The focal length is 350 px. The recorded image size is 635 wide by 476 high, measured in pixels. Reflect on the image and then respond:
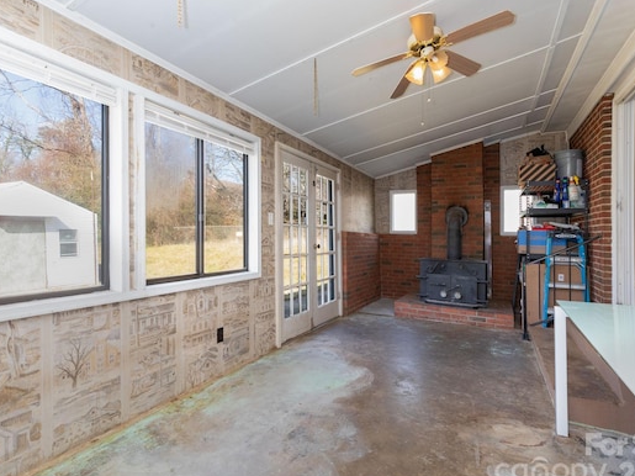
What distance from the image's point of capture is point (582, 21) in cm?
262

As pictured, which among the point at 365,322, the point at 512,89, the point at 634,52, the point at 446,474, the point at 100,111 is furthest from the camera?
the point at 365,322

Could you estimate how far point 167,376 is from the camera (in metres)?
2.51

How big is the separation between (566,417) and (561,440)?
0.14 m

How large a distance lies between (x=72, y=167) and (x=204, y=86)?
122 centimetres

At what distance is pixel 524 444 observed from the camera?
2.00 m

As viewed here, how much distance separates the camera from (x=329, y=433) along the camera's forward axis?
212 centimetres

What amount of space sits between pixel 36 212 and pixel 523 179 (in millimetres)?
5081

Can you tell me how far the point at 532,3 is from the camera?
7.71ft

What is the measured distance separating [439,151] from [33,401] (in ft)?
19.4

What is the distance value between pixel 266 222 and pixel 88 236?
174 centimetres

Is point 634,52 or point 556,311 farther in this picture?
point 634,52

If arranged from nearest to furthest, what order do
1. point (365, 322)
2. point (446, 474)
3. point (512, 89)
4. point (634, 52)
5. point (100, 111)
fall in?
point (446, 474), point (100, 111), point (634, 52), point (512, 89), point (365, 322)

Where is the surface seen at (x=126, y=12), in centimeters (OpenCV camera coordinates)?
(-108, -127, 197)

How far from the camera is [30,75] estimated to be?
183cm

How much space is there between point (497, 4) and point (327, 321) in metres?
3.90

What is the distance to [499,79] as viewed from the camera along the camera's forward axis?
3.50 metres

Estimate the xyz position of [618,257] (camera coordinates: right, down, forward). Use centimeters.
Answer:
(308, 20, 354)

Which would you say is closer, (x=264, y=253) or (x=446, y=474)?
(x=446, y=474)

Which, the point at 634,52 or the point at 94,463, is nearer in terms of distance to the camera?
the point at 94,463

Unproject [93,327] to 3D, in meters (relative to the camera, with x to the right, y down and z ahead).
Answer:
(-1.33, 0.53, 2.05)

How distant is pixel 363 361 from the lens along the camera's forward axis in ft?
11.0

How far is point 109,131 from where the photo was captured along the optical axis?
224 cm
